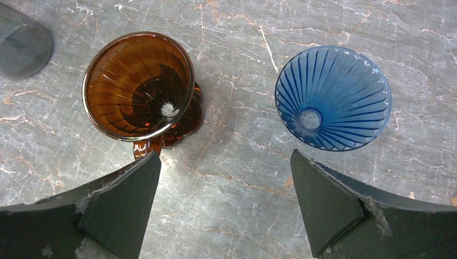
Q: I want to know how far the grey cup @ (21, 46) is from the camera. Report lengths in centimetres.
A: Approx. 28.8 cm
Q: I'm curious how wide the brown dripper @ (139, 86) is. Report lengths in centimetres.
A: Approx. 10.4 cm
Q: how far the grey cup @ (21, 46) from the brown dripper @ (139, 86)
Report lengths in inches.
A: Approx. 6.7 in
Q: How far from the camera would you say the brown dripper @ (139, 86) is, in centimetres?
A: Approx. 25.9 cm
